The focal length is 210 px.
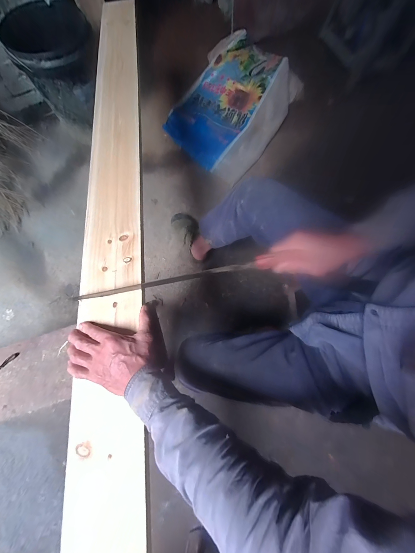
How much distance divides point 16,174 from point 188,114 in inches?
34.53

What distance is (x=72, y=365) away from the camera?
365 mm

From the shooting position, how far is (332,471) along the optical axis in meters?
0.71

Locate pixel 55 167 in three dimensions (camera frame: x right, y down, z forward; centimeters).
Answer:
(-74.0, -53.0, 101.8)

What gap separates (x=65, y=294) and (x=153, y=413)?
838mm

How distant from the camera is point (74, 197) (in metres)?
1.01

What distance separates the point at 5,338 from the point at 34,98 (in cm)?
121.6

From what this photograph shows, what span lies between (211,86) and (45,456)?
1865mm

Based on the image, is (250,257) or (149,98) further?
(149,98)

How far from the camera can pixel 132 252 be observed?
1.448 ft

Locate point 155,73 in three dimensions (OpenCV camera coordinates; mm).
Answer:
(-281, -1095, 1126)

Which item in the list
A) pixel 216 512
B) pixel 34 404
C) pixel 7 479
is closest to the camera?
pixel 216 512

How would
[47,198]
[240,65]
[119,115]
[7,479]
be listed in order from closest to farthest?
1. [119,115]
2. [7,479]
3. [47,198]
4. [240,65]

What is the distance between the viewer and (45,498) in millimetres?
738

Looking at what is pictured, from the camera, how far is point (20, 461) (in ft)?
2.53

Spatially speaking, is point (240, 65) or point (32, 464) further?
point (240, 65)

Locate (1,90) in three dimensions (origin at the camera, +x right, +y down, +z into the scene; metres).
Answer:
(-1.010, -0.916, 1.028)

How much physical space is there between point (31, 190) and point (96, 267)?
89.0 centimetres

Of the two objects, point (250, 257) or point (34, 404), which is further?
point (250, 257)

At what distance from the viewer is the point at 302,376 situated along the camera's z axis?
40.5 centimetres

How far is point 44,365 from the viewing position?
1.316ft

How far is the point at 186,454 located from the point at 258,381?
19.6 cm

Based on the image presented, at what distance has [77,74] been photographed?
827 mm
